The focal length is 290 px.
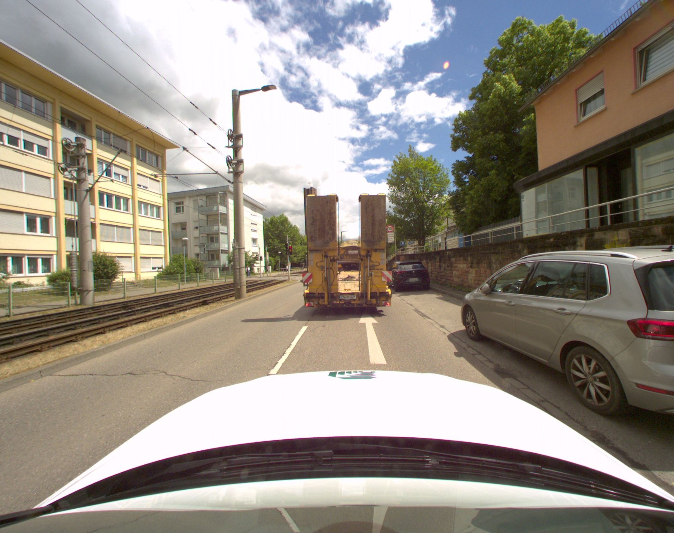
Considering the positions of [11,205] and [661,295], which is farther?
[11,205]

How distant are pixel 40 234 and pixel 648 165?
101ft

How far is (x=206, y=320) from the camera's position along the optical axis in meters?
8.02

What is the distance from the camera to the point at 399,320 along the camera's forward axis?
7.36 m

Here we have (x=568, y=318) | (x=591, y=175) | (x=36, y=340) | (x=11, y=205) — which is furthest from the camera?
(x=11, y=205)

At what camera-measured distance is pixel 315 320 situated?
25.8 ft

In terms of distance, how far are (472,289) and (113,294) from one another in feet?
69.8

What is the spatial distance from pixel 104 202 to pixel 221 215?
22062 millimetres

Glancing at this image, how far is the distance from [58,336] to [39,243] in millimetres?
17696

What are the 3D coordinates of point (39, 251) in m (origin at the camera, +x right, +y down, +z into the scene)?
(-19.59, -0.99, 19.83)

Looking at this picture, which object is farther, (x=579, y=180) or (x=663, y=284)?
(x=579, y=180)

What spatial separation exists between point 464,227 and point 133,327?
16.8 m

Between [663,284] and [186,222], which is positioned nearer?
[663,284]

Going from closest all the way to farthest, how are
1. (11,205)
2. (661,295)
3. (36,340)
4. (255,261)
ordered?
(661,295) < (36,340) < (11,205) < (255,261)

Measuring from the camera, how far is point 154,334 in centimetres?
645

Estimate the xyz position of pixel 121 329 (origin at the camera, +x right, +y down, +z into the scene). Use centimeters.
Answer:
(-566, 163, 786)

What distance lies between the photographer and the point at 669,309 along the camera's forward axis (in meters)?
2.24

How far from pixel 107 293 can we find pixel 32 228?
733 cm

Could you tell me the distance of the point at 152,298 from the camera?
1670 cm

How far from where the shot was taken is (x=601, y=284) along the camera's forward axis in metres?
2.72

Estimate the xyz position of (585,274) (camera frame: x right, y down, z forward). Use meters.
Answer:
(2.64, 0.08, 2.95)

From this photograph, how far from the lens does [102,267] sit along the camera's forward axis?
18.8 meters

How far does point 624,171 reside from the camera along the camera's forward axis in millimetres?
8785
